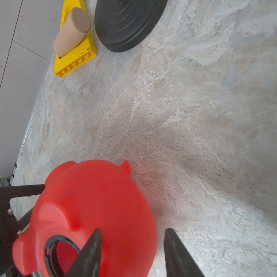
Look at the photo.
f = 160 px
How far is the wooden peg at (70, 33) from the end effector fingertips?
0.26 m
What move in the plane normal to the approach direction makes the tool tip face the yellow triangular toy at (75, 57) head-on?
0.10 m left, 0.10 m up
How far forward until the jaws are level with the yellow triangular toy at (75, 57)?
0.23 m
